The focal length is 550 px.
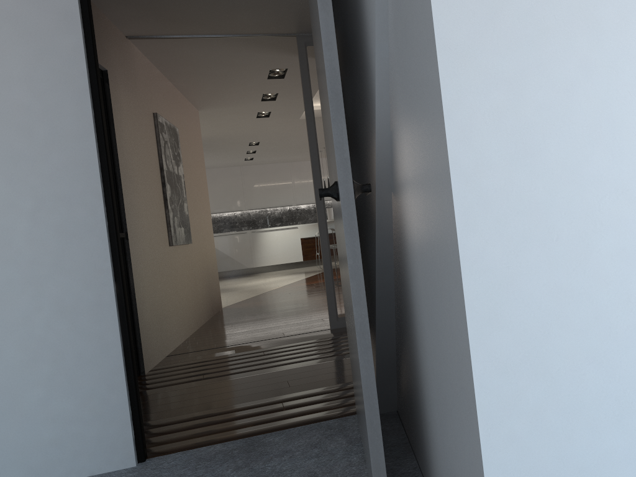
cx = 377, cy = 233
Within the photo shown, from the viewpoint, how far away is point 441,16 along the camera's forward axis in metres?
0.96

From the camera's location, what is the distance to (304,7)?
4.04 m

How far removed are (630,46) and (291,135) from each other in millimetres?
8710

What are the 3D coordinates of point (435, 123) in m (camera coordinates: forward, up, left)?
(1.03, 0.21, -0.11)

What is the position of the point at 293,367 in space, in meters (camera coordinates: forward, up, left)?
(3.47, -0.86, 0.54)

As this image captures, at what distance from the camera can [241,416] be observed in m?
2.65

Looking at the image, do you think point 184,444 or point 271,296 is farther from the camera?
point 271,296

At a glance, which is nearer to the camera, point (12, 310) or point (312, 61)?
point (12, 310)

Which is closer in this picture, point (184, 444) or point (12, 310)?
point (12, 310)

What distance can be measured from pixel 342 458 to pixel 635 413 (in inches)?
51.2

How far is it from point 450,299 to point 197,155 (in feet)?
19.4

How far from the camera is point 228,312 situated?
6.41m

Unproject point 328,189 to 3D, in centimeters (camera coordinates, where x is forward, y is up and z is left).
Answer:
(159, 13, 14)

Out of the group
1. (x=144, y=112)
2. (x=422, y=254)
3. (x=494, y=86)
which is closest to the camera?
(x=494, y=86)

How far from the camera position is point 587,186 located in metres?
0.99

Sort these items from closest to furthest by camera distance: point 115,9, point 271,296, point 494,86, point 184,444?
point 494,86
point 184,444
point 115,9
point 271,296

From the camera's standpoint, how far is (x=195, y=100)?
249 inches

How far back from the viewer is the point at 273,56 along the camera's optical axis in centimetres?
508

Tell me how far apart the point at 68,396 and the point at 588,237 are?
2.04m

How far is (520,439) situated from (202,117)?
7015 millimetres

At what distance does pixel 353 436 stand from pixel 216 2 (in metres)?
3.06

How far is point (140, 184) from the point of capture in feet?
13.6

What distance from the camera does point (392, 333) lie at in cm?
217
